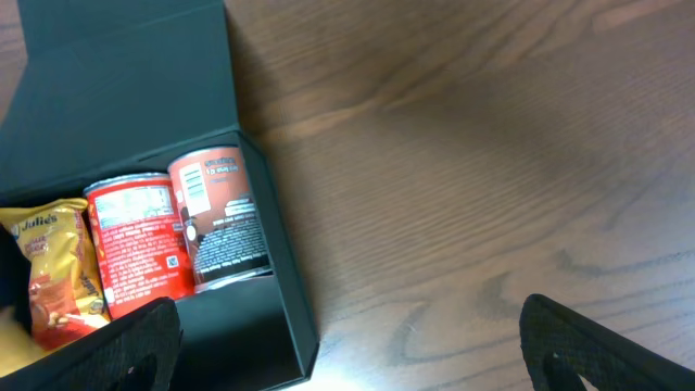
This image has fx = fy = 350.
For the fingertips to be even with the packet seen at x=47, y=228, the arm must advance 14.3 cm.
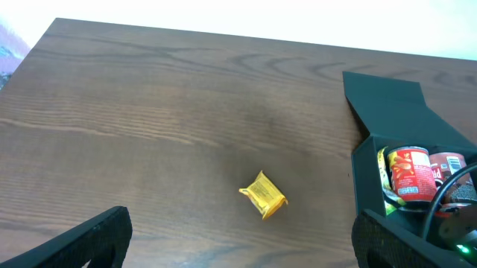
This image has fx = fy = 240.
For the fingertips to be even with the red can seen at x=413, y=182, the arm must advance 26.2 cm.
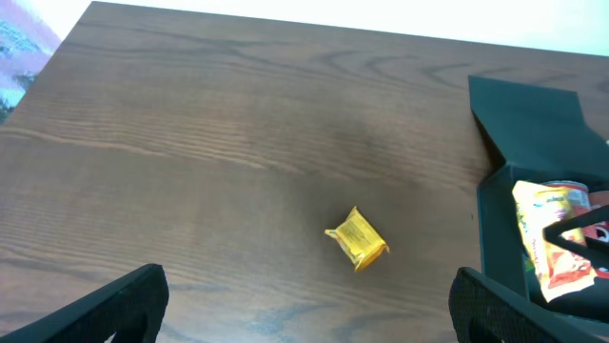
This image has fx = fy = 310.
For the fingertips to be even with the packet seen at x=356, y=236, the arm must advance 26.1 cm.
